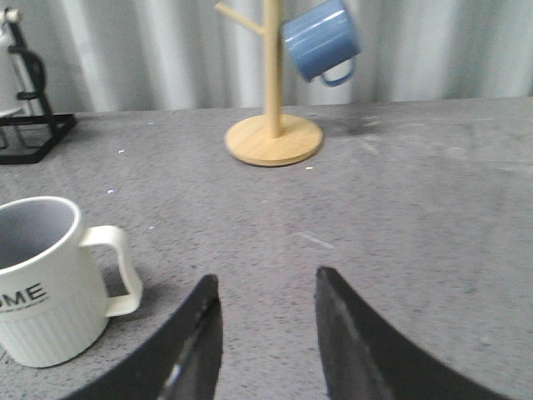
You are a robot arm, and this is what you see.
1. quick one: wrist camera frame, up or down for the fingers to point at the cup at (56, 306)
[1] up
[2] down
2
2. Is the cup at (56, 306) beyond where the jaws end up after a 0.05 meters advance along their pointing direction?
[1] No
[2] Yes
2
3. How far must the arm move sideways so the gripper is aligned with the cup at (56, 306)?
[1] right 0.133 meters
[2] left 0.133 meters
2
